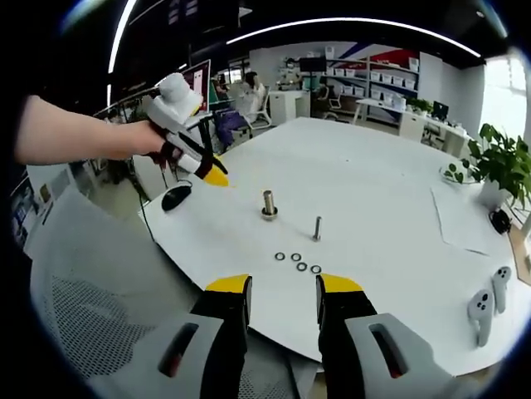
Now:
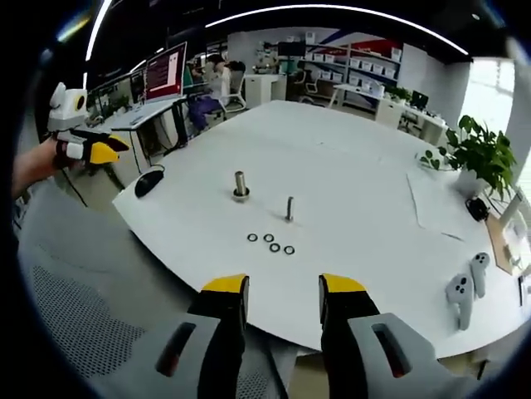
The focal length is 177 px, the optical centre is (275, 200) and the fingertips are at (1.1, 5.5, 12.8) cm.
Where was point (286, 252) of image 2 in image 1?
[312, 271]
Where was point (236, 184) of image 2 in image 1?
[265, 203]
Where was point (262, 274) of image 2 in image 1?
[288, 293]
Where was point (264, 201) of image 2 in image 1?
[292, 220]
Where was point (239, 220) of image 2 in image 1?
[266, 239]
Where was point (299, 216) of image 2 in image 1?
[326, 234]
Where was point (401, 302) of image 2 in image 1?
[420, 320]
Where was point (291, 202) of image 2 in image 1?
[319, 222]
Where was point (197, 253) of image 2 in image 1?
[224, 269]
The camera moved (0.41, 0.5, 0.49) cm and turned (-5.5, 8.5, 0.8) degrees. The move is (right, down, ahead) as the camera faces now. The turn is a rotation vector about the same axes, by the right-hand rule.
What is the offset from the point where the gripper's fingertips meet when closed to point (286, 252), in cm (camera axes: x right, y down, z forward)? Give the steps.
In image 1: (312, 271)
Lens distortion: small
With the camera's turn undone = (312, 271) rotated by (5.5, -8.5, -0.8) degrees = (285, 250)
Disparity in y = 250 - 252 = -2 px, too small to triangulate
Estimated depth ≈ 29.4 cm
Right of the camera ≈ 1.8 cm
Down from the camera ≈ 8.9 cm
From the fingertips = (right, down, depth) - fingertips = (1.8, 8.9, 29.4) - (1.1, 5.5, 12.8) = (0.7, 3.4, 16.6) cm
Is that point where the fingertips would close? no
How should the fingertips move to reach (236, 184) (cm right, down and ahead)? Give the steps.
In image 1: (265, 203)
Lens distortion: small
With the camera's turn undone = (265, 203) rotated by (5.5, -8.5, -0.8) degrees = (238, 186)
Disparity in x = 238 - 236 = 2 px, too small to triangulate
Estimated depth ≈ 36.4 cm
Right of the camera ≈ -8.2 cm
Down from the camera ≈ -3.5 cm
From the fingertips = (right, down, depth) - fingertips = (-8.2, -3.5, 36.4) - (1.1, 5.5, 12.8) = (-9.3, -9.0, 23.6) cm
Is that point where the fingertips would close? no
